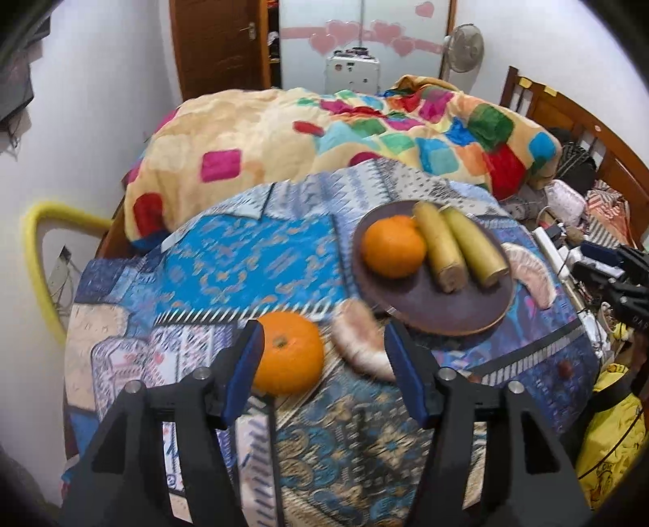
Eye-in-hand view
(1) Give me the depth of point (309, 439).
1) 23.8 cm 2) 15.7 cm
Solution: 2) 15.7 cm
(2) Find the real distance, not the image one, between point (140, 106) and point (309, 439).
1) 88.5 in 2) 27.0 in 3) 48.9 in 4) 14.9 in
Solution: 1) 88.5 in
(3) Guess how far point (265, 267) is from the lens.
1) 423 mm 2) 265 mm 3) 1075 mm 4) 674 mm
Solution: 2) 265 mm
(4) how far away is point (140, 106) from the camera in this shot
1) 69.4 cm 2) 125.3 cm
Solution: 2) 125.3 cm
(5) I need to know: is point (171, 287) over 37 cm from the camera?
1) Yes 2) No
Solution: 2) No
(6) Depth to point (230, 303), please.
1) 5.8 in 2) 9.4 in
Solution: 2) 9.4 in
